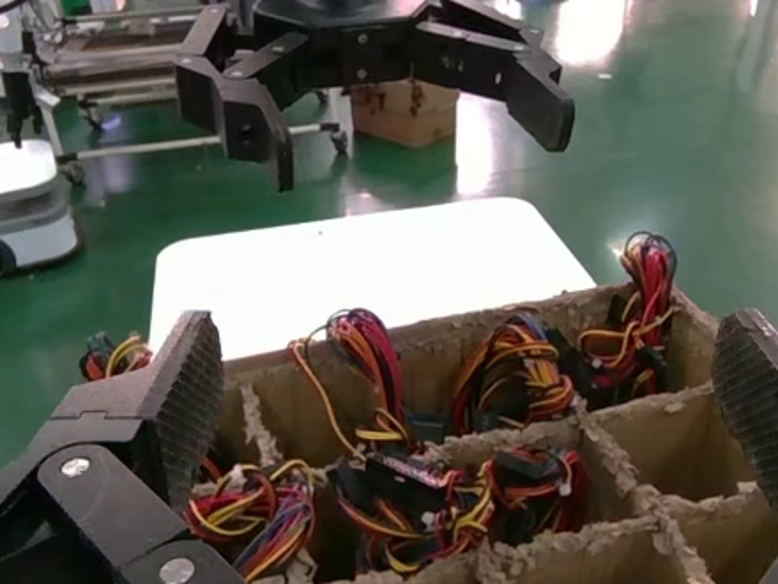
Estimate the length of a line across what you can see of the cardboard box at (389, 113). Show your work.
Actual size ≈ 43.8 cm
Edges: (352, 113), (455, 113)
Apparent size = 455 - 352 = 103 px
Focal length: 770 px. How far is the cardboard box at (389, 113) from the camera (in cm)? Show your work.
Distance = focal length · actual size / apparent size = 770 · 43.8 / 103 = 327.4 cm
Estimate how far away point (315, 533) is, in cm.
40.6
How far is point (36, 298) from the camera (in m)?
2.369
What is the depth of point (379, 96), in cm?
316.3
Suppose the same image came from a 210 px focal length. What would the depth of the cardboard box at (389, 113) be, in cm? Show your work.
Distance = focal length · actual size / apparent size = 210 · 43.8 / 103 = 89.3 cm
